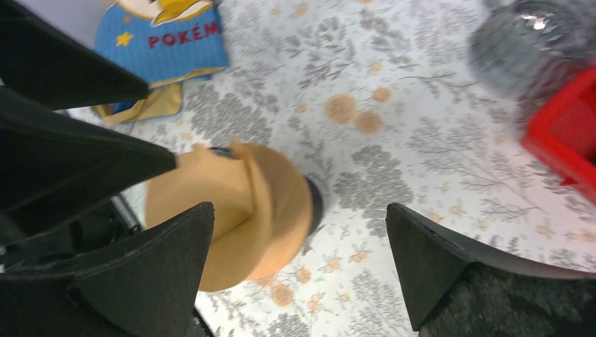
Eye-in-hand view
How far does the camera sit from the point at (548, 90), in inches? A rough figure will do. 12 inches
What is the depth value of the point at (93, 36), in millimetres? 536 millimetres
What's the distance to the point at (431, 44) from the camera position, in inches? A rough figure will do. 15 inches
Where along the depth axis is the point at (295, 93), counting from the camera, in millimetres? 416 millimetres
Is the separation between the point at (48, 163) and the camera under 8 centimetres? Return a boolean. False
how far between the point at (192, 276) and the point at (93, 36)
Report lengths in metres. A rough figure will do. 0.60 metres
